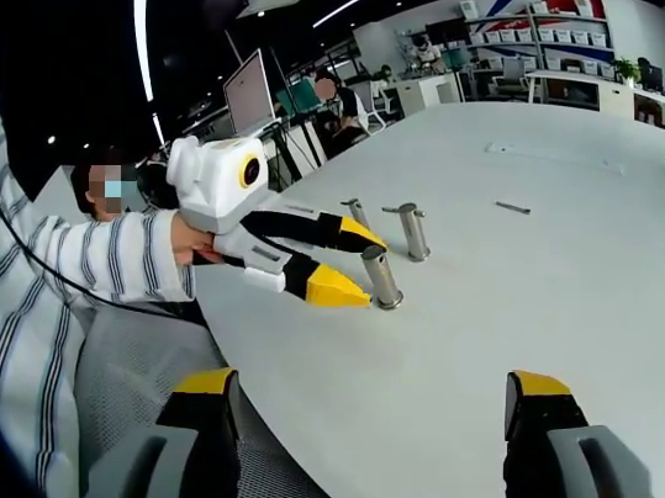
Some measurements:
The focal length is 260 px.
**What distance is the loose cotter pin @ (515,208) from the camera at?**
28 cm

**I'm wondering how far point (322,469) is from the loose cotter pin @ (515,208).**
36 cm

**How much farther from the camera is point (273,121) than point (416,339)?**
48 cm

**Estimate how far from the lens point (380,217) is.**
39 cm

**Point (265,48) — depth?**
160 cm

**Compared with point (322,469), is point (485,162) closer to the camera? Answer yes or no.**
No

